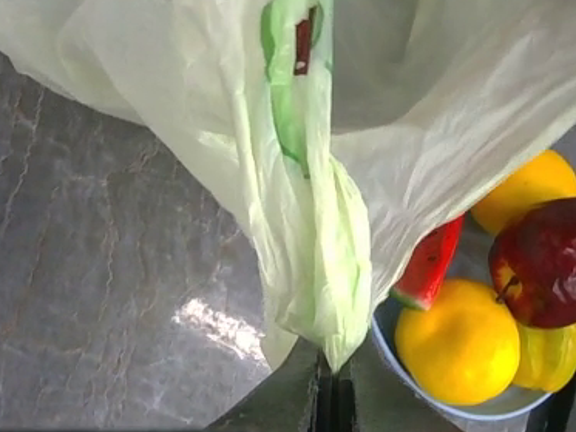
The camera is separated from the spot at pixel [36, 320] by 30 centimeters.
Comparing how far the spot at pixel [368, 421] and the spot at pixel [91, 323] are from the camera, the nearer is the spot at pixel [368, 421].
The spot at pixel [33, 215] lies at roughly 31 centimeters from the camera.
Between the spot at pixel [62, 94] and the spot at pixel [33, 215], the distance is 7 centimeters.
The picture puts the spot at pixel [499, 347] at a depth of 33 centimeters.
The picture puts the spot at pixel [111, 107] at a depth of 33 centimeters.
